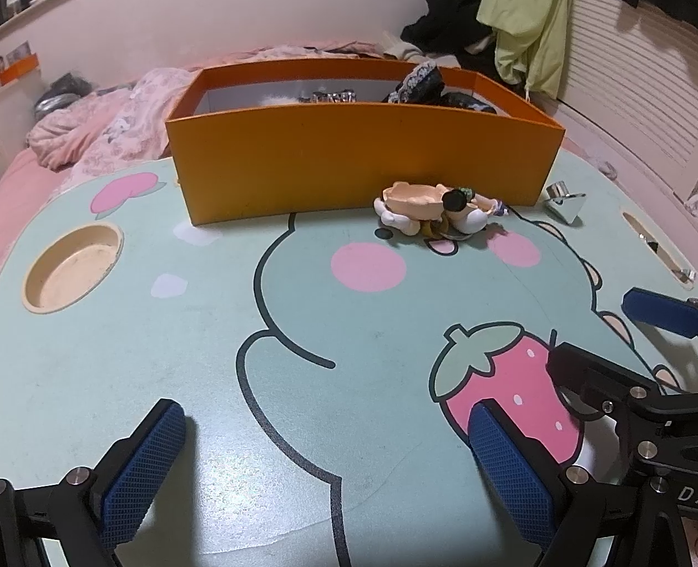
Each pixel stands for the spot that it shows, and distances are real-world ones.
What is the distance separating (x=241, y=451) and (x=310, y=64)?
261 millimetres

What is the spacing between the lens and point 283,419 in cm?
11.1

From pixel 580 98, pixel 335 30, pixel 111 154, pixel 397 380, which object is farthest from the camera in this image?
pixel 335 30

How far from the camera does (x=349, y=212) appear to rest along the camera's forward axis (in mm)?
195

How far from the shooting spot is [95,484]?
55mm

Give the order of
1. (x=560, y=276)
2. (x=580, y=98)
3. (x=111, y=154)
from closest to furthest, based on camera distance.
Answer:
(x=560, y=276), (x=111, y=154), (x=580, y=98)

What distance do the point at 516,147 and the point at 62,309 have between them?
274mm

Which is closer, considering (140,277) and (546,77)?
(140,277)

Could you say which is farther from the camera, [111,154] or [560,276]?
[111,154]

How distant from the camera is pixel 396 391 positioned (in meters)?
0.121

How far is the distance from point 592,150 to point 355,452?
1.108 meters

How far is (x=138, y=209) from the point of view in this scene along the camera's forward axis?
0.195 metres

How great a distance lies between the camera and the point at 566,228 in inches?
8.25

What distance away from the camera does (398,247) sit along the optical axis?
17.7 cm

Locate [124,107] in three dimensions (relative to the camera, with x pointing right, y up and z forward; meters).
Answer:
(-0.477, 0.394, 0.558)

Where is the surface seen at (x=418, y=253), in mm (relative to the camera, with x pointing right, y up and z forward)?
(36, 16, 175)

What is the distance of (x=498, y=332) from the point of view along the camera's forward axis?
0.143 metres

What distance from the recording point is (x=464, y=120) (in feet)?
0.531

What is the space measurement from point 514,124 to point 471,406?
0.509ft

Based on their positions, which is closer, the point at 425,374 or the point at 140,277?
the point at 425,374

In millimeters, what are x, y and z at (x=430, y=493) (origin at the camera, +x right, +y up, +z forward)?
(28, -68, 95)

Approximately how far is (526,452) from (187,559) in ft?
0.347

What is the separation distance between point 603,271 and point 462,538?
0.616 ft
